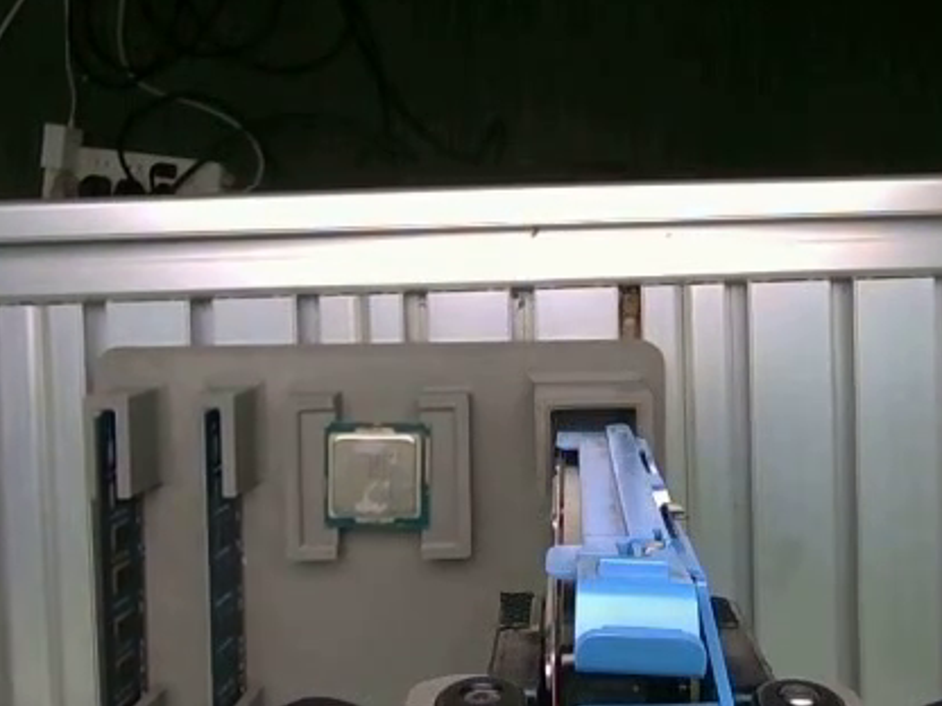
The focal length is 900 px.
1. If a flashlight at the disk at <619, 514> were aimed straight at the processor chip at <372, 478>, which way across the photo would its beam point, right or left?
Left
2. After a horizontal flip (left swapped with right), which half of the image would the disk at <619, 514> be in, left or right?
Left
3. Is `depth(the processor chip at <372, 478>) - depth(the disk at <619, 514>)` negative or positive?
Positive
